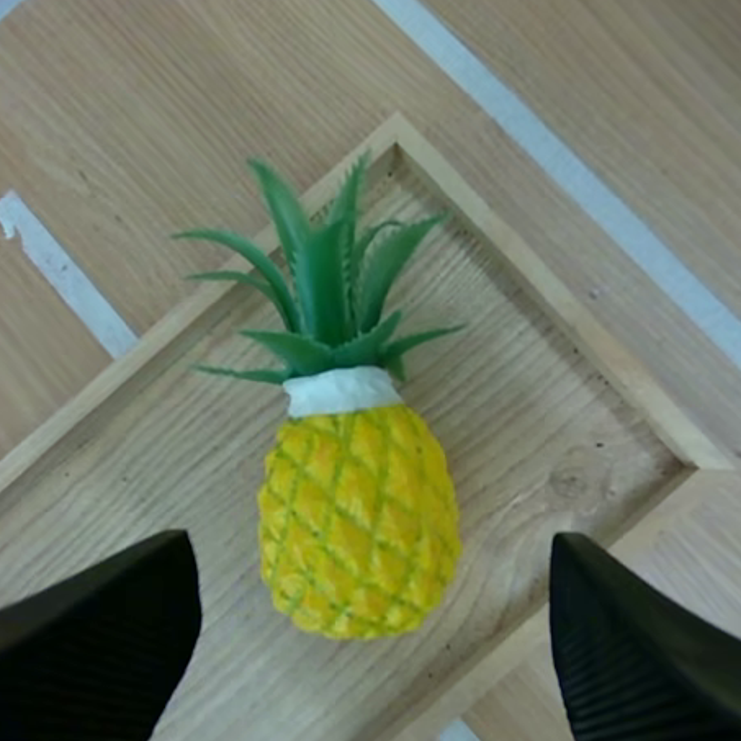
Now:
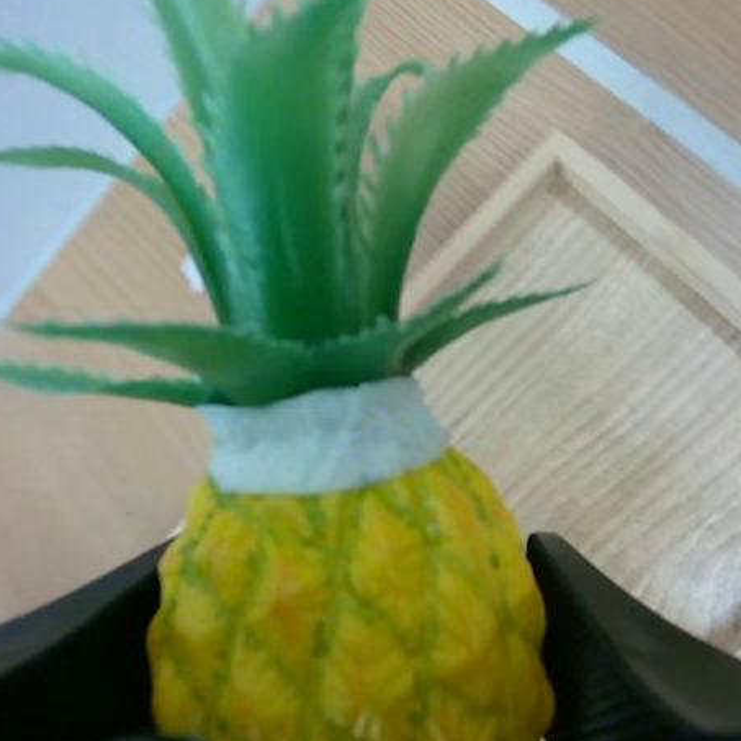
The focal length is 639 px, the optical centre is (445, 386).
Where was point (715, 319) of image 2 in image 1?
[534, 312]
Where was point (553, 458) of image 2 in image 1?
hidden
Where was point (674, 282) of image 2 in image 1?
[500, 274]
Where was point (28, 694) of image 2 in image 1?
on the gripper
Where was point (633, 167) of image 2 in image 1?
[473, 161]
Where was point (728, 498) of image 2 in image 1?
[533, 479]
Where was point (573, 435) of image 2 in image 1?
hidden
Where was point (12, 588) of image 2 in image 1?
out of view
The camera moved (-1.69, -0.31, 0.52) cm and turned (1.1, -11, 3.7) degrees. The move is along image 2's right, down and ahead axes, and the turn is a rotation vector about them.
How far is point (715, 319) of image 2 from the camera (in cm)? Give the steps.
In image 1: (534, 312)
Lens distortion: small
Without the rotation = (534, 312) rotated by (-1.1, 11, -3.7) degrees = (659, 311)
Shift in x = 659 − 715 = -56 px
Pixels from centre = 659 − 445 = 214 px
Depth = (focal length × move right − pixels from centre × move ahead) / shift = (639 × (-1.69) − 214 × 0.52) / (-56) = (-1079.91 − 111.28) / (-56) = -1191.19 / (-56) = 21.3 cm
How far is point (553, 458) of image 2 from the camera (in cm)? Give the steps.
In image 1: hidden, so can't triangulate
Depth ≈ 21.5 cm
